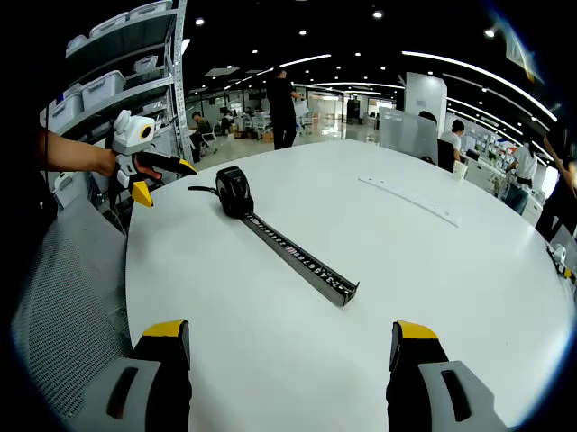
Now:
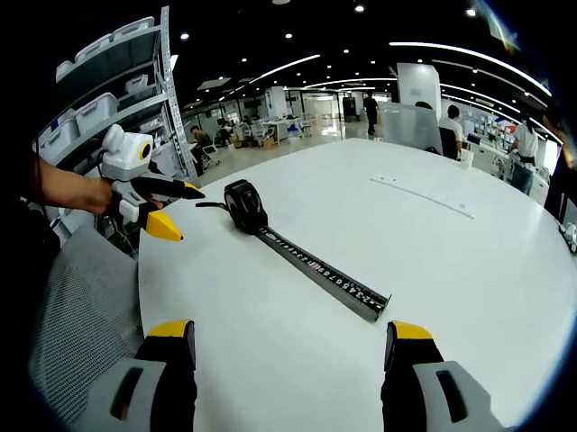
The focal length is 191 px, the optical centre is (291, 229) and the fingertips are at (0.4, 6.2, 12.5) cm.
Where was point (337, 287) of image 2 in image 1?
[310, 271]
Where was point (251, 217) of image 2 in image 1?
[239, 202]
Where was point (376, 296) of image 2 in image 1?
[345, 282]
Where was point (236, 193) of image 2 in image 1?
[227, 178]
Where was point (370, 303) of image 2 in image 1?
[339, 288]
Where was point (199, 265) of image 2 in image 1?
[186, 243]
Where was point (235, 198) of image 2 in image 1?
[225, 183]
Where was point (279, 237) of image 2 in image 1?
[261, 222]
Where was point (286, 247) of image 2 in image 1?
[267, 232]
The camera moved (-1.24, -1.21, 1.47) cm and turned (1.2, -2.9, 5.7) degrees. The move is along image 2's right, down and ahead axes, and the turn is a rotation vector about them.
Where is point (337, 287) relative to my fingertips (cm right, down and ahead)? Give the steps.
Match in image 1: (310, 271)
Lens distortion: too large to triangulate
Depth ≈ 19.7 cm
Right of the camera ≈ 5.1 cm
Down from the camera ≈ 6.3 cm
From the fingertips = (right, down, depth) − fingertips = (5.1, 6.3, 19.7) − (0.4, 6.2, 12.5) = (4.7, 0.1, 7.2) cm
Is that point where the fingertips would close? no
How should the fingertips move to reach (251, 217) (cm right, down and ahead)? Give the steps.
Match in image 1: (239, 202)
Lens distortion: small
Without the rotation = (239, 202) rotated by (-1.2, 2.9, -5.7) degrees = (247, 211)
Shift in y = 211 − 217 = -6 px, too small to triangulate
Depth ≈ 31.3 cm
Right of the camera = (x − centre x) × depth ÷ focal length = (251 − 291) × 31.3 ÷ 191 = -6.6 cm
Down from the camera = (y − centre y) × depth ÷ focal length = (217 − 229) × 31.3 ÷ 191 = -2.0 cm
From the fingertips = (right, down, depth) − fingertips = (-6.6, -2.0, 31.3) − (0.4, 6.2, 12.5) = (-7.0, -8.2, 18.8) cm
Is that point where the fingertips would close? no
